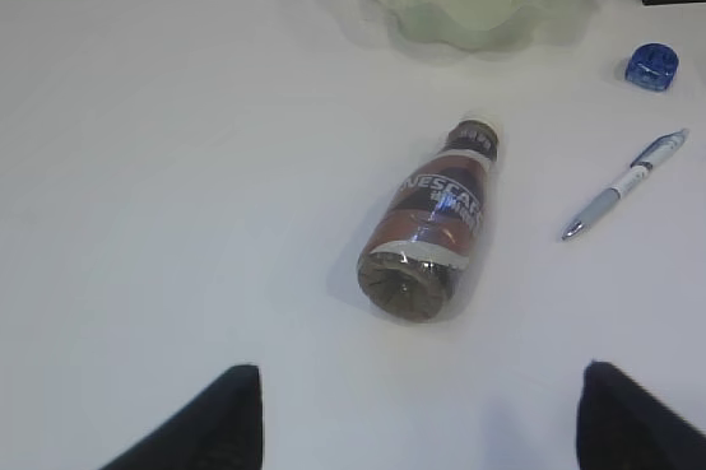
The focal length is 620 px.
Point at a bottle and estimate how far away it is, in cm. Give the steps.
Pixel: (431, 218)
Opposite edges: (394, 197), (477, 239)
Size in pixels = √((477 − 394)² + (239 − 197)²) = 93 px
Real size ≈ 5.5 cm
Depth = focal length × real size ÷ size in pixels = 620 × 5.5 ÷ 93 = 36.7 cm
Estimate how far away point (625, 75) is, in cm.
51.9
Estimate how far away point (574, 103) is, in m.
0.498
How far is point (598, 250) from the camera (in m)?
0.410
